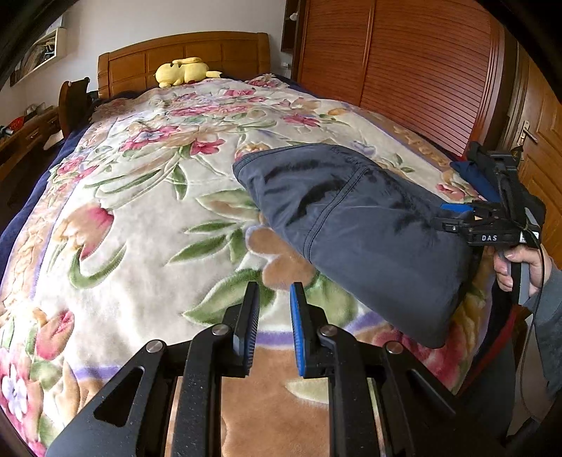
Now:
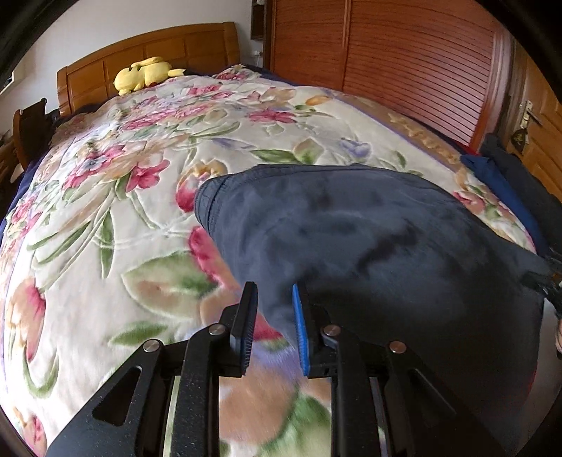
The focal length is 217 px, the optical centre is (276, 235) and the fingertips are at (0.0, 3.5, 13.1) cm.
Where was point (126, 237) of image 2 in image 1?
[197, 178]
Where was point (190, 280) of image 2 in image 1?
[251, 202]
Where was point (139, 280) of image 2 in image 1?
[212, 200]
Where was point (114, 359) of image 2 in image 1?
[191, 239]
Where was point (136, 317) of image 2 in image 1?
[211, 218]
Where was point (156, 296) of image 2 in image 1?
[226, 209]
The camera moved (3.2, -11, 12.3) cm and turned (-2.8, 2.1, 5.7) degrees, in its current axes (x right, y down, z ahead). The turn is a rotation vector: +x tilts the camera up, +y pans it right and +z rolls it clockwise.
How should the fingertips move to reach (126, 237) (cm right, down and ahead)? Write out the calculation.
Same point in image 1: (197, 178)
Lens distortion: too large to triangulate
Estimated depth: about 24.0 cm
Right of the camera: about -20.0 cm
Down from the camera: about 0.2 cm
Offset = (right, down, depth) - fingertips = (-20.0, 0.2, 24.0) - (0.0, 3.5, 13.1) = (-20.0, -3.3, 10.9) cm
Is that point where the fingertips would close? no
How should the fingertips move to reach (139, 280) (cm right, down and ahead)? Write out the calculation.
Same point in image 1: (212, 200)
Lens distortion: too large to triangulate
Estimated depth: about 20.2 cm
Right of the camera: about -15.1 cm
Down from the camera: about 4.9 cm
Offset = (right, down, depth) - fingertips = (-15.1, 4.9, 20.2) - (0.0, 3.5, 13.1) = (-15.1, 1.4, 7.1) cm
Is that point where the fingertips would close? no
